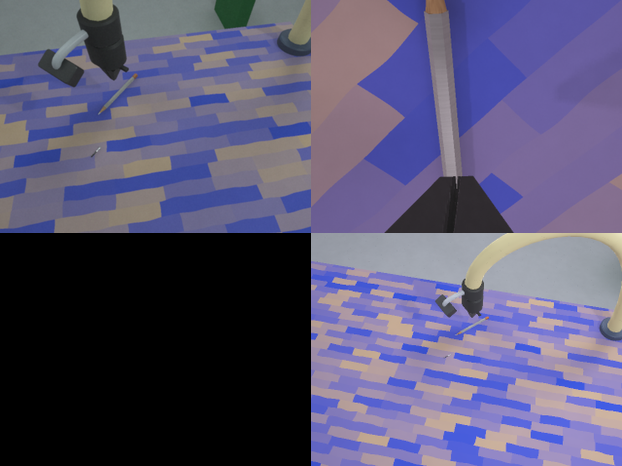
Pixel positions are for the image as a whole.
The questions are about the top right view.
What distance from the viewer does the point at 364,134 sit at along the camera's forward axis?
0.171 meters

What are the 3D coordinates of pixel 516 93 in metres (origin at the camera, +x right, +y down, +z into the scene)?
(0.023, -0.010, 0.157)

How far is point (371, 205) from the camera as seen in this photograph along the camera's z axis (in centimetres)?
19.7

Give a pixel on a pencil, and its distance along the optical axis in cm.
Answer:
(442, 72), 14.2 cm

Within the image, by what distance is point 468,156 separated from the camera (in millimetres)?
178

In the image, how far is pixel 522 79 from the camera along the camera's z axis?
0.501 ft

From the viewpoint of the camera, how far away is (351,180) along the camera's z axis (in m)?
0.188

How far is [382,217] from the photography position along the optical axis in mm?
202

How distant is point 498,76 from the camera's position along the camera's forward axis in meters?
0.152

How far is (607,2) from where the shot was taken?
13.2 cm

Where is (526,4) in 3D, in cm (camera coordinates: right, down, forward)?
(2.4, -4.5, 13.4)

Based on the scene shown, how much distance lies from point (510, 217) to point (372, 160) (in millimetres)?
83
